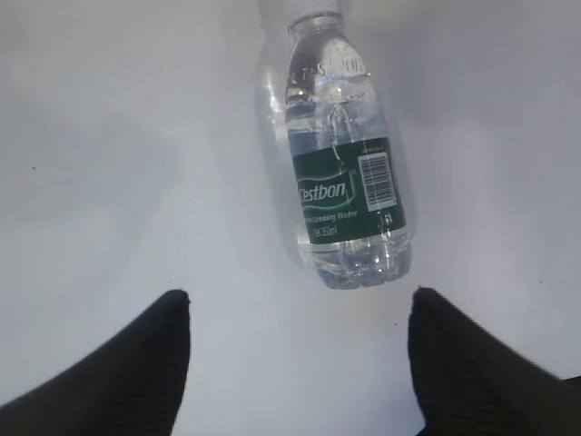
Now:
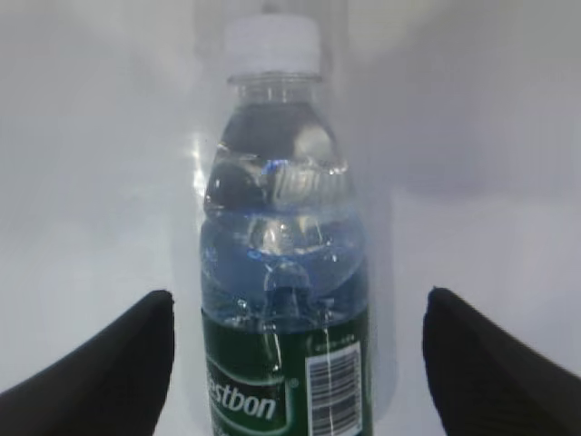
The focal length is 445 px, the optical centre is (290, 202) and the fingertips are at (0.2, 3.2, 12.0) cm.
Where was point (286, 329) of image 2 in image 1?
[343, 142]
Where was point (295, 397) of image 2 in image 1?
[355, 179]
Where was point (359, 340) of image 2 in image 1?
[386, 152]
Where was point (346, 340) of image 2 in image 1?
[378, 148]
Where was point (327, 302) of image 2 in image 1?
[363, 128]
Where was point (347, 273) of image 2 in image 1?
[372, 115]
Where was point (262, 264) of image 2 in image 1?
[324, 109]
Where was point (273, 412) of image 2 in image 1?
[345, 190]
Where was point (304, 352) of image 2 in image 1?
[356, 153]
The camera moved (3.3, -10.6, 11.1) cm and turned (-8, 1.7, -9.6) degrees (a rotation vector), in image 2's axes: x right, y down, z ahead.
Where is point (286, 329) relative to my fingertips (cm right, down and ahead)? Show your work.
In image 1: (343, 142)
Lens distortion: small
Without the rotation = (343, 142) rotated by (8, -1.7, 9.6) degrees = (346, 87)
Parallax in y = 87 - 329 = -242 px
Pixels from centre = 87 - 202 = -115 px
Depth = (focal length × move down - pixels from centre × move ahead) / parallax = (445 × (-10.6) - (-115) × 11.1) / (-242) = (-4717 - (-1276.5)) / (-242) = -3440.5 / (-242) = 14.2 cm
Right of the camera = (x - centre x) × depth / focal length = (286 - 290) × 14.2 / 445 = -0.1 cm
Down from the camera = (y - centre y) × depth / focal length = (329 - 202) × 14.2 / 445 = 4.1 cm
Offset = (right, down, depth) - fingertips = (-0.1, 4.1, 14.2) - (0.2, 3.2, 12.0) = (-0.3, 0.9, 2.2) cm
Would closing now pinch that exact spot? no
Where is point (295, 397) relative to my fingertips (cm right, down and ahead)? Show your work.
In image 1: (355, 179)
Lens distortion: small
Without the rotation = (355, 179) rotated by (8, -1.7, 9.6) degrees = (351, 127)
Parallax in y = 127 - 397 = -270 px
Pixels from centre = 127 - 202 = -75 px
Depth = (focal length × move down - pixels from centre × move ahead) / parallax = (445 × (-10.6) - (-75) × 11.1) / (-270) = (-4717 - (-832.5)) / (-270) = -3884.5 / (-270) = 14.4 cm
Right of the camera = (x - centre x) × depth / focal length = (295 - 290) × 14.4 / 445 = 0.2 cm
Down from the camera = (y - centre y) × depth / focal length = (397 - 202) × 14.4 / 445 = 6.3 cm
Offset = (right, down, depth) - fingertips = (0.2, 6.3, 14.4) - (0.2, 3.2, 12.0) = (0.0, 3.1, 2.4) cm
Would closing now pinch that exact spot? no
